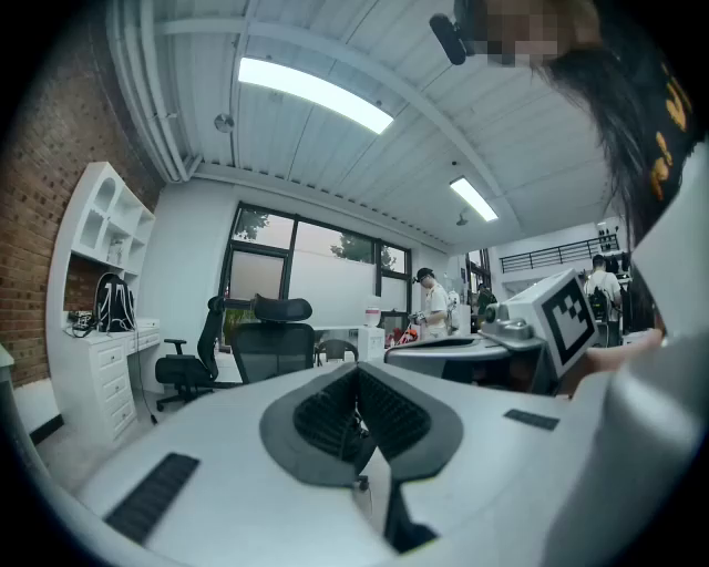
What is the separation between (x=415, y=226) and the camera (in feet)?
10.641

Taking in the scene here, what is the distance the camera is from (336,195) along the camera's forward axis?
247.9 cm

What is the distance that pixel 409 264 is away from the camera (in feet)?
12.177

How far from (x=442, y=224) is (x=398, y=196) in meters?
1.267

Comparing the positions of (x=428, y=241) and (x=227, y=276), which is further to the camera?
(x=428, y=241)

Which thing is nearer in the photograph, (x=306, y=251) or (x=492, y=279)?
(x=306, y=251)

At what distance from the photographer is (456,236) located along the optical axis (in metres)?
3.452

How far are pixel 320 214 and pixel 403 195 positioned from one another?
134.2 centimetres

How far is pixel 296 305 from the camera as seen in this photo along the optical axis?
3.061ft

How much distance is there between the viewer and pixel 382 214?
9.606ft

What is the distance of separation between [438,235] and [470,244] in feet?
3.033

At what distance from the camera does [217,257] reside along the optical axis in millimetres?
1676

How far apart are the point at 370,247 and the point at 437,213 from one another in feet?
4.606

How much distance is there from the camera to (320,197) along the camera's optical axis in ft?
7.725

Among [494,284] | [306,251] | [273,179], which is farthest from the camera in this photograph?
[494,284]

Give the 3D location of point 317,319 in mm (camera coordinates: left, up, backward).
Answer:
(610, -610, -2590)

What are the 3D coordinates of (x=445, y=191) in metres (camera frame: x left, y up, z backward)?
(-1.323, 1.328, -2.104)

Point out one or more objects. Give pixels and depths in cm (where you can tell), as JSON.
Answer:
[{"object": "chair", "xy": [274, 347], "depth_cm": 81.7}, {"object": "person", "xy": [432, 307]}]
